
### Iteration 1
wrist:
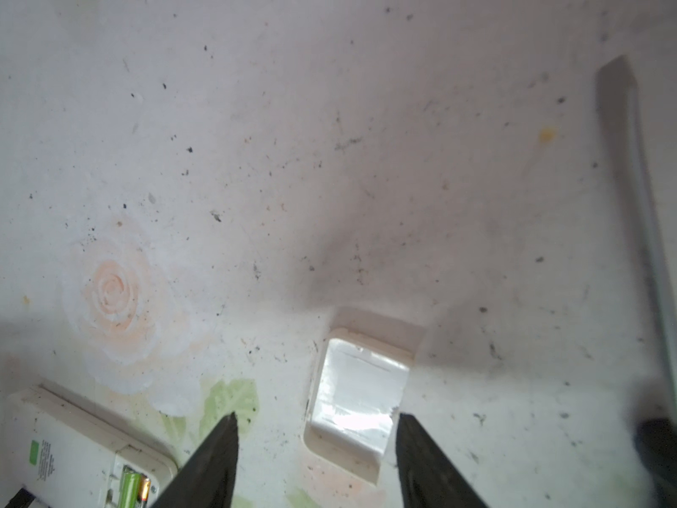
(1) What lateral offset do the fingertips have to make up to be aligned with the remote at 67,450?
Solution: Estimate: 0.183m left.
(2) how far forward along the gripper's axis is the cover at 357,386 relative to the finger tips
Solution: 0.025m in the pointing direction.
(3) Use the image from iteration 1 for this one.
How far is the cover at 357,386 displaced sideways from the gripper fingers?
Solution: 0.018m right or so.

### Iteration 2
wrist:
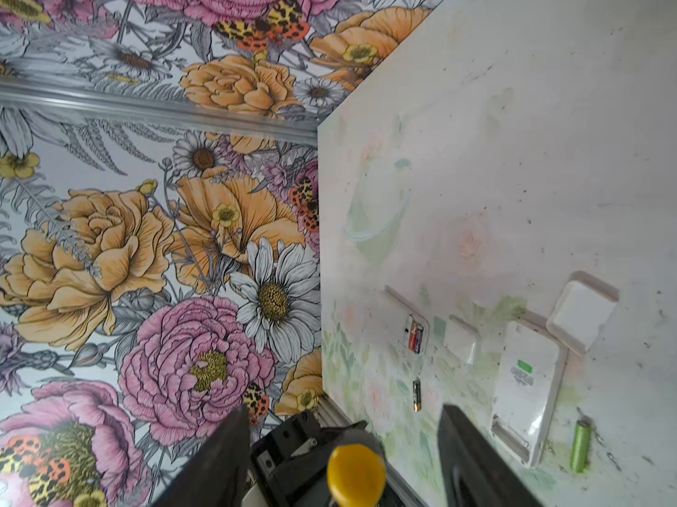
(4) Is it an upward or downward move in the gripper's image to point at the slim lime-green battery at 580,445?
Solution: Down from the camera's view.
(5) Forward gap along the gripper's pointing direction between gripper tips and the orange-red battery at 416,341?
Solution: 0.312m or so.
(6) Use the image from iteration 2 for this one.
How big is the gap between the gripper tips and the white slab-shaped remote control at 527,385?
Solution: It measures 0.300m.

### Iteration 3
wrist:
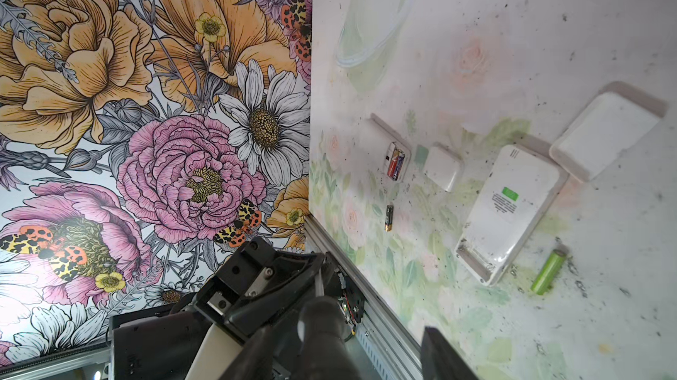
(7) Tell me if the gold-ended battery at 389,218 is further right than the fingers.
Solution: Yes

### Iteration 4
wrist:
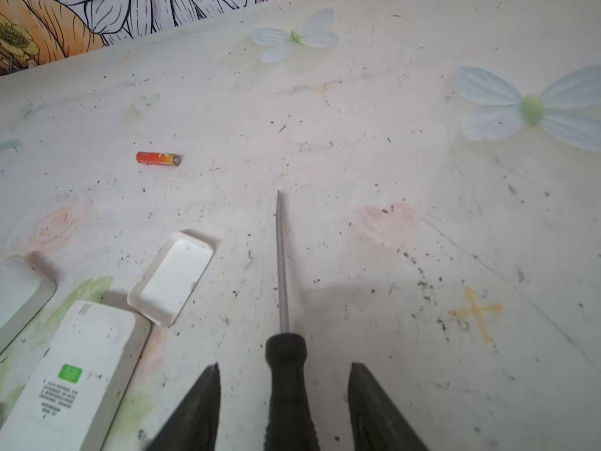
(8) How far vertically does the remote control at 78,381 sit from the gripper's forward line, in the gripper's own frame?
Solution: Looks like 0.049m down.
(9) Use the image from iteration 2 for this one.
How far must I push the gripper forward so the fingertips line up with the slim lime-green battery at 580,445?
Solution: Around 0.110m to go.
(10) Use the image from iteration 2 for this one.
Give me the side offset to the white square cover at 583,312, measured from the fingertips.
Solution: Estimate: 0.219m right.
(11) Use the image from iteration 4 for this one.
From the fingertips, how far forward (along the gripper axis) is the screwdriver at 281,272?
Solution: 0.080m along the approach axis.
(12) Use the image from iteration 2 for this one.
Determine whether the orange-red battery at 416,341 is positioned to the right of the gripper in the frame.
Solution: Yes
